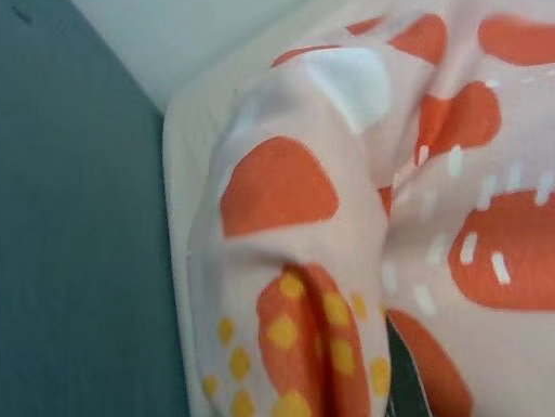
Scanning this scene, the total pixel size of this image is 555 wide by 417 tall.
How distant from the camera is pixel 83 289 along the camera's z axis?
311 millimetres

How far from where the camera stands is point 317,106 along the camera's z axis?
0.10 m

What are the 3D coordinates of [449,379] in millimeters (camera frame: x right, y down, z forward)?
(33, 33, 86)

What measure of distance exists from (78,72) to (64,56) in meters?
0.02

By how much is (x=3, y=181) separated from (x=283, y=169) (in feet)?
0.92

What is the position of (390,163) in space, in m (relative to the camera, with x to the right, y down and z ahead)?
(0.028, -0.012, 0.111)

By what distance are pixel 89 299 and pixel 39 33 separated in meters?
0.31

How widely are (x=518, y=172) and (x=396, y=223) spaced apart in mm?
31

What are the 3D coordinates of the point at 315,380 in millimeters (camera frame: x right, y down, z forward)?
(5, 24, 62)

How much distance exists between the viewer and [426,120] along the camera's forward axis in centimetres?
11.7

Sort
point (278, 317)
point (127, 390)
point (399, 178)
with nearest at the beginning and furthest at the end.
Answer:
point (278, 317), point (399, 178), point (127, 390)

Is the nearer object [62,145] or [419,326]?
[419,326]

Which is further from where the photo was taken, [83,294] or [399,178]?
[83,294]

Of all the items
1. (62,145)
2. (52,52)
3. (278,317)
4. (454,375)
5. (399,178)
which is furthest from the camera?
(52,52)

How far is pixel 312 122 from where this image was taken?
9.0 centimetres

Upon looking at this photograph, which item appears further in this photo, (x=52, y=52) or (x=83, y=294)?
(x=52, y=52)

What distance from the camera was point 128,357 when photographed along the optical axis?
1.035 feet

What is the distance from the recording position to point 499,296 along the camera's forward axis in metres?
0.09

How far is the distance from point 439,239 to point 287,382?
5.9 centimetres

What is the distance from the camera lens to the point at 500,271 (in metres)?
0.09

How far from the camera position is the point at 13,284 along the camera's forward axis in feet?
0.84

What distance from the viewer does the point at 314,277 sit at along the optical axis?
6.5 cm

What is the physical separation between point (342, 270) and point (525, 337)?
0.04 meters
